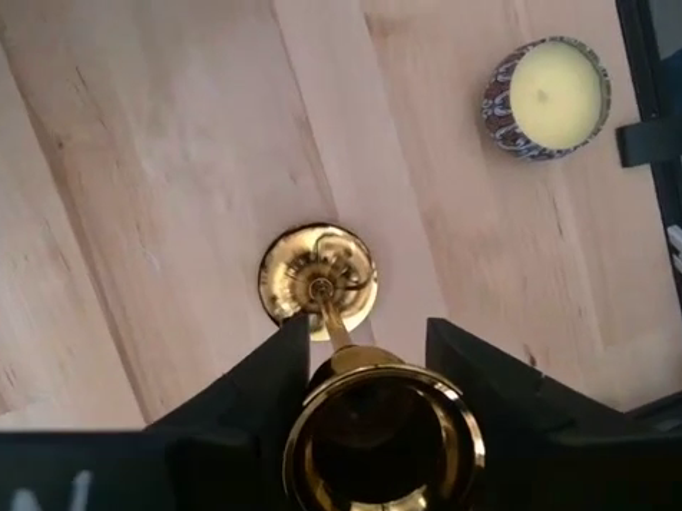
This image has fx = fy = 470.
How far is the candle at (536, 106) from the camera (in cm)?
23.9
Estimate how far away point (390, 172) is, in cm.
26.6
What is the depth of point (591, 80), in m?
0.244
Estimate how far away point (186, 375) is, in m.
0.261
